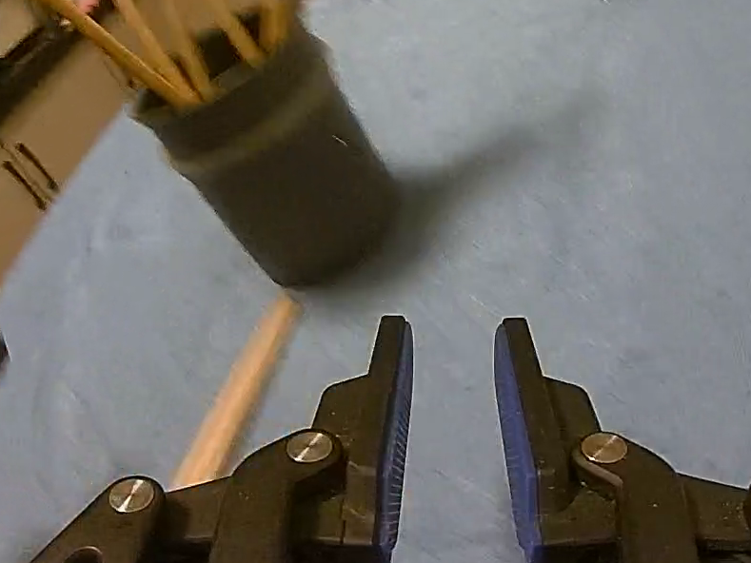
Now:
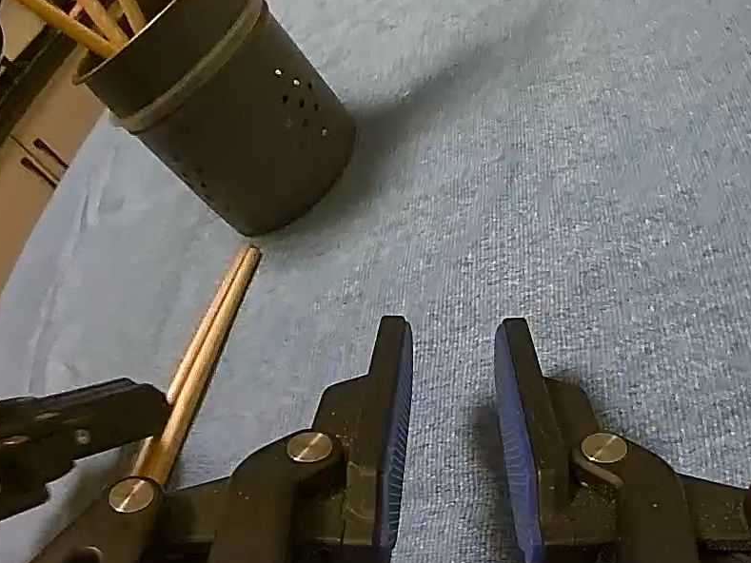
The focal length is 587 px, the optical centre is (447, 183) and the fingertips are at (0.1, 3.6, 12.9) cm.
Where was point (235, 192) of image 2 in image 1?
[282, 247]
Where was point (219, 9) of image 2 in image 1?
[288, 70]
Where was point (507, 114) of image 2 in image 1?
[548, 198]
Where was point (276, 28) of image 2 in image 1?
[336, 93]
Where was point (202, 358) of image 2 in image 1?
[238, 400]
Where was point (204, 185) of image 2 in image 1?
[250, 236]
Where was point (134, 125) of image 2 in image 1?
[190, 169]
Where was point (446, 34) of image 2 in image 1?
[485, 112]
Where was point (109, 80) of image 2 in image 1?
[173, 123]
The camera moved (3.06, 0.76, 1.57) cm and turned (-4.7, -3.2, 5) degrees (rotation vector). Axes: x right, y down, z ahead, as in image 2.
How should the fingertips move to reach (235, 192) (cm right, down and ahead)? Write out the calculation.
Same point in image 1: (282, 247)
Lens distortion: small
Corrected for the turn = (282, 247) rotated by (4.7, 3.2, -5) degrees = (322, 211)
Parallax in x = 322 − 235 = 87 px
Pixels from centre = 322 − 447 = -125 px
Depth = (focal length × move right − pixels from centre × move ahead) / parallax = (587 × 3.06 − (-125) × 1.57) / 87 = (1796.22 − (-196.25)) / 87 = 1992.47 / 87 = 22.9 cm
Right of the camera ≈ -8.7 cm
Down from the camera ≈ 0.4 cm
Offset = (right, down, depth) − fingertips = (-8.7, 0.4, 22.9) − (0.1, 3.6, 12.9) = (-8.8, -3.2, 10.0) cm
Between the fingers? no
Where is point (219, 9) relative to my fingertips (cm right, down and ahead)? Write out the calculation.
Same point in image 1: (288, 70)
Lens distortion: too large to triangulate
Depth by eye ≈ 18.6 cm
Right of the camera ≈ -7.9 cm
Down from the camera ≈ -6.0 cm
Offset = (right, down, depth) − fingertips = (-7.9, -6.0, 18.6) − (0.1, 3.6, 12.9) = (-8.0, -9.6, 5.7) cm
Between the fingers? no
